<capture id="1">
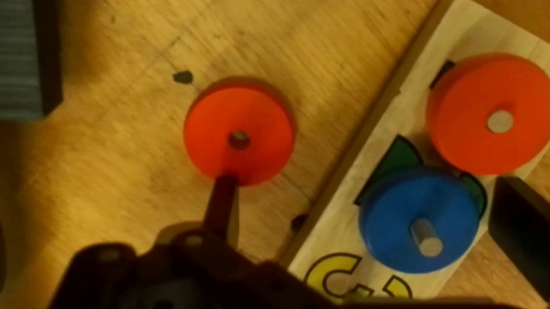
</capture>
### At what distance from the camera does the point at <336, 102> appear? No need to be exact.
158 mm.

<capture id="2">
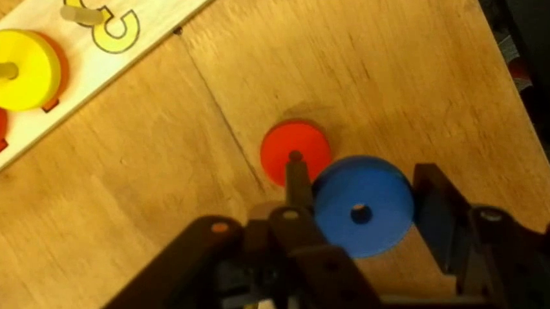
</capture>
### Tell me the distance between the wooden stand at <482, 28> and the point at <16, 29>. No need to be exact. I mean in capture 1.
126 mm.

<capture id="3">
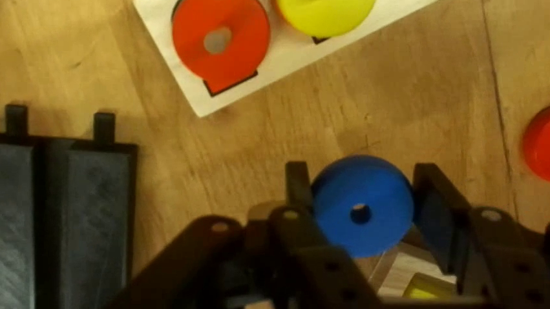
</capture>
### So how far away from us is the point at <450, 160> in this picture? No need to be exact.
220 mm.

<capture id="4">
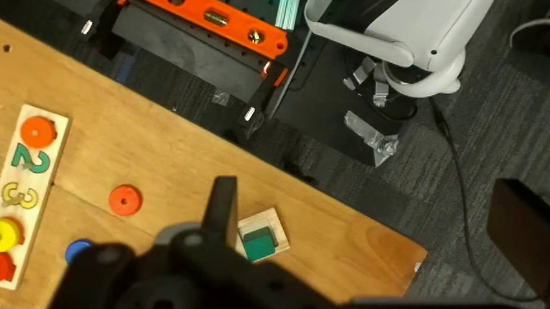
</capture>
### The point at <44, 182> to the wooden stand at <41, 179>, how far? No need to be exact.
4 mm.

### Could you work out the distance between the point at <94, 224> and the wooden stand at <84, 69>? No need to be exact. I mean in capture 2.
86 mm.

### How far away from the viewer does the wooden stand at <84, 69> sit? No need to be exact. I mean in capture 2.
230 mm.

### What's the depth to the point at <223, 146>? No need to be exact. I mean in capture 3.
208 mm.

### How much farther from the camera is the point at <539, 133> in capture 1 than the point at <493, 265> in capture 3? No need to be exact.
37 mm.

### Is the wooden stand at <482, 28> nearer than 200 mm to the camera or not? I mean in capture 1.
Yes.

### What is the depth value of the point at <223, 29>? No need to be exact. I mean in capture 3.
171 mm.

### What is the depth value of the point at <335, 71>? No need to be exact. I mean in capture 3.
203 mm.

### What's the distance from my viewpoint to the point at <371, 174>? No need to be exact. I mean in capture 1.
153 mm.

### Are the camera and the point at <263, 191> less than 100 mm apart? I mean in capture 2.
No.

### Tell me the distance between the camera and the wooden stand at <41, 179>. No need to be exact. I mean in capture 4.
550 mm.

